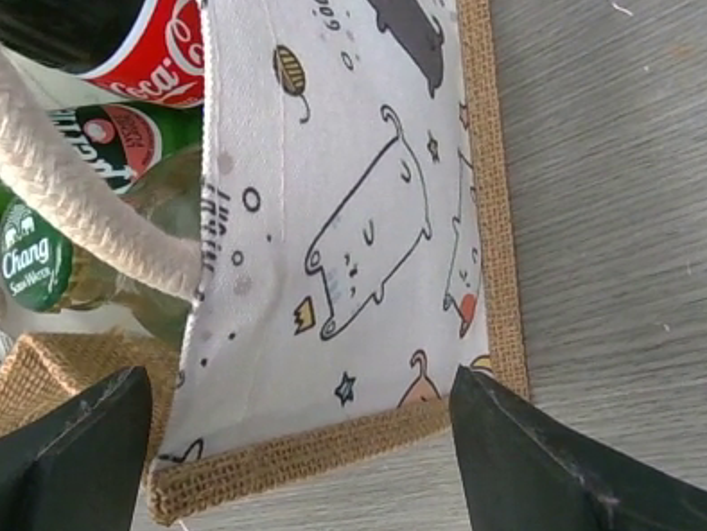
Which way is the green-capped bottle located at (51, 275), left or right of the gripper jaws?
=> Left
Compute the lateral displacement of the red bottle label located at (158, 61) from the center of the fingertips.
=> Left 35 mm
Work out how far the red bottle label located at (158, 61) is from the camera's viewpoint.
=> 174 mm
